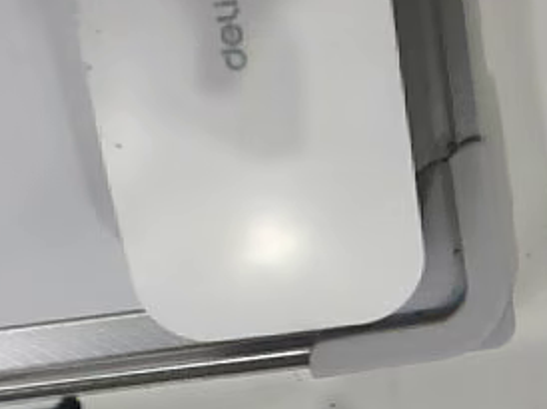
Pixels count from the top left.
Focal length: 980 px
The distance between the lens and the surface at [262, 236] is 19.7 cm.
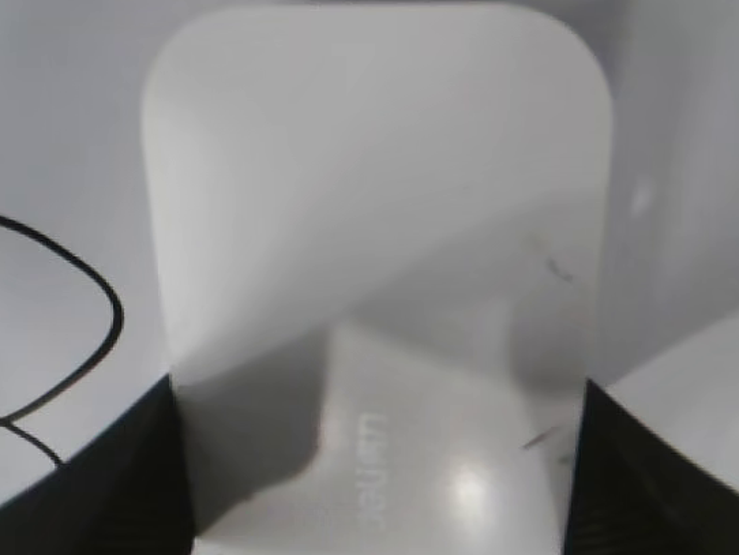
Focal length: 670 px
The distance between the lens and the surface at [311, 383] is 9.6 cm.
